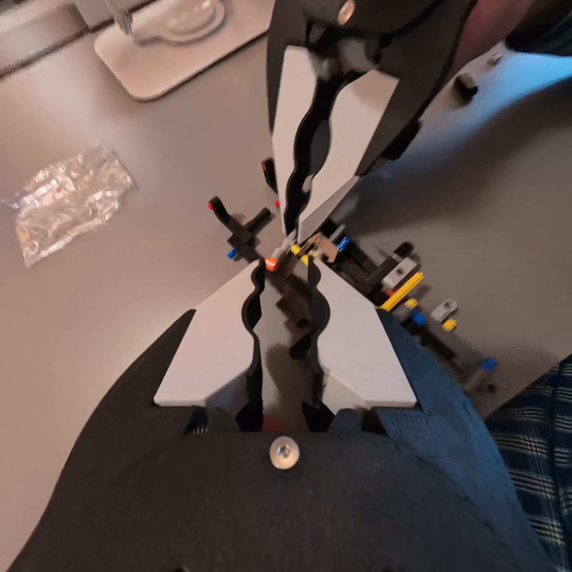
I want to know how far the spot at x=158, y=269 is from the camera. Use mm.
191 millimeters.
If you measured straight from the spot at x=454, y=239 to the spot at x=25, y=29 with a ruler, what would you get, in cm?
63.0 centimeters
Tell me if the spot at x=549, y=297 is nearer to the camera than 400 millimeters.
yes
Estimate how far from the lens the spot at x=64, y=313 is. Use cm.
Estimated at 18.8 centimeters.
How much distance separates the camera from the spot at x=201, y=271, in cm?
The camera is 18.5 centimeters from the spot at x=201, y=271.
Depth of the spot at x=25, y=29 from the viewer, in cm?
Approximately 35.0 centimeters.
